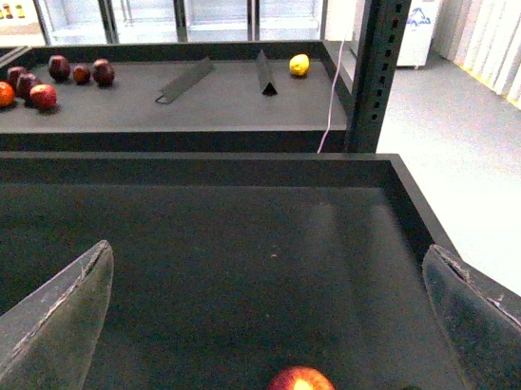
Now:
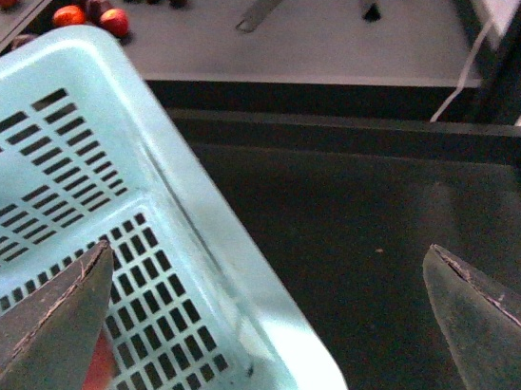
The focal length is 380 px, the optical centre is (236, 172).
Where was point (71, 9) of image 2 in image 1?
[2, 84]
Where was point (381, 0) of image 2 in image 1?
[277, 82]
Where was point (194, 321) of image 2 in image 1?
hidden
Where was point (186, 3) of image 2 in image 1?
[113, 84]
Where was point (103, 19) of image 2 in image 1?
[32, 92]
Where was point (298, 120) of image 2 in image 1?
[203, 156]
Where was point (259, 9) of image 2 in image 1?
[176, 88]
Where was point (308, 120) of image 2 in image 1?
[212, 156]
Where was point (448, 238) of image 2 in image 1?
[331, 241]
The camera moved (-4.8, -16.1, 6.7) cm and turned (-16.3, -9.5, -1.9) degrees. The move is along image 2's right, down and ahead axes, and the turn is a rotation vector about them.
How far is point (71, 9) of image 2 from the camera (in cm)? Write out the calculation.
Same point in image 1: (2, 84)
Lens distortion: small
Without the rotation = (2, 84) rotated by (16.3, 9.5, 1.9) degrees = (66, -35)
Parallax in y = -35 - 9 = -44 px
Pixels from centre = -35 - 172 = -207 px
Depth = (focal length × move down - pixels from centre × move ahead) / parallax = (380 × (-16.1) - (-207) × 6.7) / (-44) = (-6118 - (-1386.9)) / (-44) = -4731.1 / (-44) = 107.5 cm
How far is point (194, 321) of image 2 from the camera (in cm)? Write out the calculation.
Same point in image 1: hidden, so can't triangulate
Depth by eye ≈ 35.5 cm
